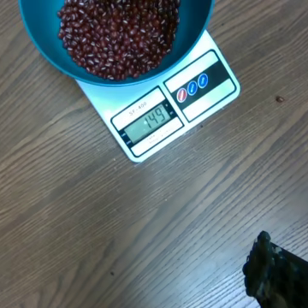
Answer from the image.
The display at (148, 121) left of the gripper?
nope
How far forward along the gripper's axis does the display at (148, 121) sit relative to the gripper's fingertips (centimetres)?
Around 23.6cm to go.
